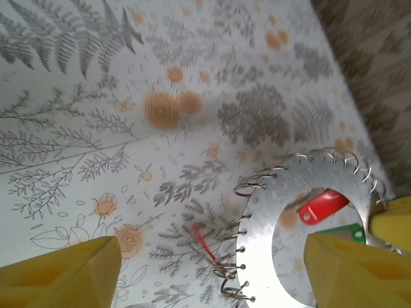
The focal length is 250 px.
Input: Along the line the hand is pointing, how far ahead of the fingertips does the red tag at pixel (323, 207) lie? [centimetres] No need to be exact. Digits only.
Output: 10
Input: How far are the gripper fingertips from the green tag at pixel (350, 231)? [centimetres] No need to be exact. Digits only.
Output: 17
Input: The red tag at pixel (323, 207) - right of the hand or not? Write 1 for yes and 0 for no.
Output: 1
